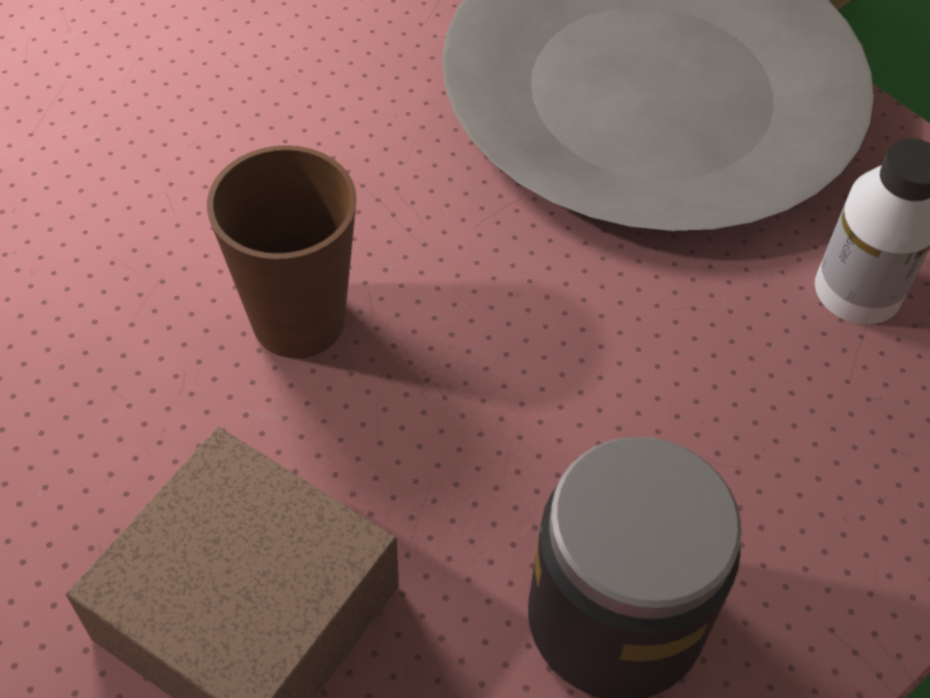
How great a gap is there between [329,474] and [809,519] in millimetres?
239

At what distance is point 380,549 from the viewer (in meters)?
0.56

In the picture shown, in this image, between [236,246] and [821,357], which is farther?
[821,357]

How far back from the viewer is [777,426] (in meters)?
0.66

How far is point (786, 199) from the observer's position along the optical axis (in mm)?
723

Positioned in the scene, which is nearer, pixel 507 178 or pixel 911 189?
pixel 911 189

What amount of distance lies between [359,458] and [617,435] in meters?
0.13

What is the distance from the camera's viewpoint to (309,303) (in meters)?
0.63

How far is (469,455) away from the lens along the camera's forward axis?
650mm

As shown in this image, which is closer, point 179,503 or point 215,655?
point 215,655

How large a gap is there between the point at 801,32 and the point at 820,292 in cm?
19.9

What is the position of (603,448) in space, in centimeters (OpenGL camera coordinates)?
(5.7, -4.1, -53.3)

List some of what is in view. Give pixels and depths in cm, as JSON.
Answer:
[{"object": "bottle", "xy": [880, 237], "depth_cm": 64.7}, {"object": "cup", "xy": [287, 219], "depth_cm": 66.7}]

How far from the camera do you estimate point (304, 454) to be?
64.8cm

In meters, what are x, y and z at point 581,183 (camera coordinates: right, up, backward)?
(0.067, 0.095, -0.739)

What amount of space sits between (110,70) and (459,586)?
0.41 metres

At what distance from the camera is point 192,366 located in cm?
67.6

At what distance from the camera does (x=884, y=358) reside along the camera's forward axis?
690 mm
